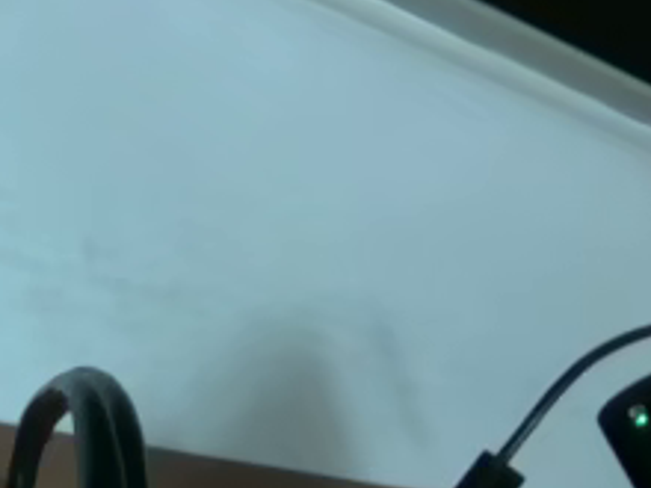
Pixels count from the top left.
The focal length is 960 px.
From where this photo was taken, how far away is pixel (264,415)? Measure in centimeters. Close to 74.9 cm.
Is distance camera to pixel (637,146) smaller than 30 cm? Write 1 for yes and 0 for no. 0
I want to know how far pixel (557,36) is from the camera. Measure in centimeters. Maybe 71.5 cm.
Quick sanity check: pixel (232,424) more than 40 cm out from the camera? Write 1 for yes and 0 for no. 1
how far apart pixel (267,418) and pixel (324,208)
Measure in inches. About 8.0 in, straight-line.
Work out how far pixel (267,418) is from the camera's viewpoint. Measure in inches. 29.6 in from the camera.
